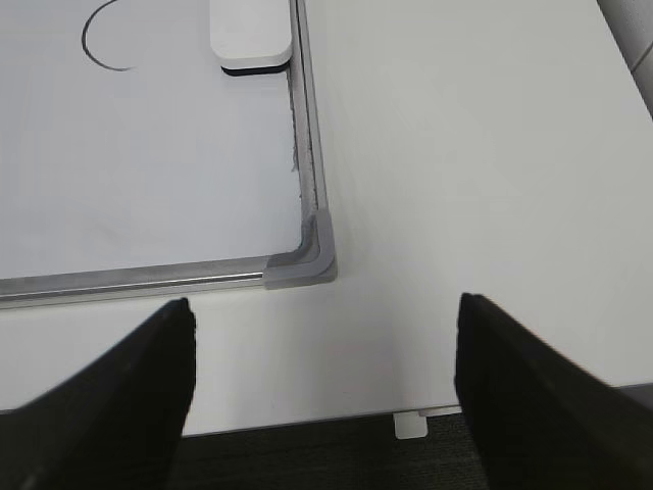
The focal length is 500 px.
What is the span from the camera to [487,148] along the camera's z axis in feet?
1.20

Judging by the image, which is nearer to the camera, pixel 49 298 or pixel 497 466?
pixel 497 466

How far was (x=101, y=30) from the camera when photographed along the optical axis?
41.0 centimetres

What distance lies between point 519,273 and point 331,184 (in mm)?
139

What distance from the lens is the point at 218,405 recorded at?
29.2cm

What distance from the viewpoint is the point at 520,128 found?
14.67 inches

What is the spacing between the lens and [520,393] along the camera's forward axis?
0.287ft

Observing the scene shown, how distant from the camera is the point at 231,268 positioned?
1.033 feet

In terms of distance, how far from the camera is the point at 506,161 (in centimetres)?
36.1

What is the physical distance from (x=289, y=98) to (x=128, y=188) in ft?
0.43

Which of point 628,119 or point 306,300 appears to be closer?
point 306,300

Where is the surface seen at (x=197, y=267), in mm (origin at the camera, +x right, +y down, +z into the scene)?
(-83, 26, 317)

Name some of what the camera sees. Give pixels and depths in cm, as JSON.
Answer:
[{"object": "eraser", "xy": [251, 31], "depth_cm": 38.1}]

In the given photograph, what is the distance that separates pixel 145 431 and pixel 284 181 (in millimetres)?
264

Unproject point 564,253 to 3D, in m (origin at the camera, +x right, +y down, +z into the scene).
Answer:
(0.155, 0.018, 0.330)

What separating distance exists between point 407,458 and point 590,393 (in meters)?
0.92

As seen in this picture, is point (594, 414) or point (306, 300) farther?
point (306, 300)

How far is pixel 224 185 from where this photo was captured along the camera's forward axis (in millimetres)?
346
